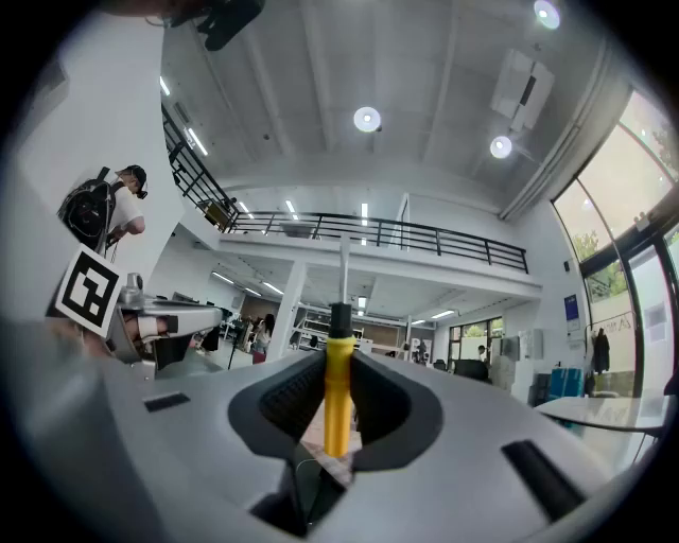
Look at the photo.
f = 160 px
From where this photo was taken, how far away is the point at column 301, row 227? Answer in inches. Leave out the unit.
144.6
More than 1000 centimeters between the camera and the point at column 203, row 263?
no
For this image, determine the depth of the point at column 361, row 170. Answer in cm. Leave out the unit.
421.6
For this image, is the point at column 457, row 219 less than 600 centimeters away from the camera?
yes
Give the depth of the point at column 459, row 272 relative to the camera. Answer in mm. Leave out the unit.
2687
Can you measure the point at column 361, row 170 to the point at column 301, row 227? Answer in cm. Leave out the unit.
252.5
